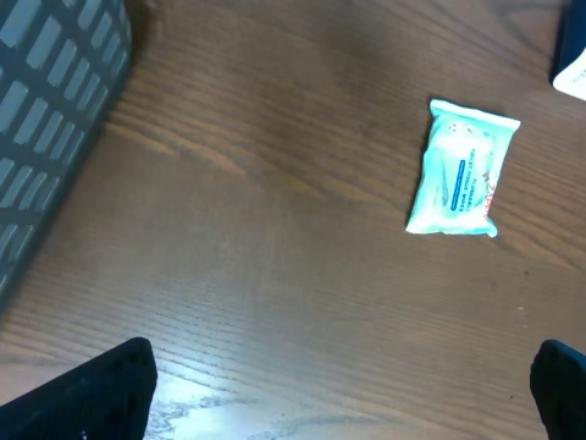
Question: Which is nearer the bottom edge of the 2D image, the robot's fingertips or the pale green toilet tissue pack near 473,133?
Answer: The robot's fingertips are nearer the bottom of the 2D image than the pale green toilet tissue pack near 473,133.

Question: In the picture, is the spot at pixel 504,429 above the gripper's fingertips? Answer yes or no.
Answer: No.

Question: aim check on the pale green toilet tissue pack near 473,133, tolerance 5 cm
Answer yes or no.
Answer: no

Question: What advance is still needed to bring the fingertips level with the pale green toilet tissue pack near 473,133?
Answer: I'd say 29.4 cm.

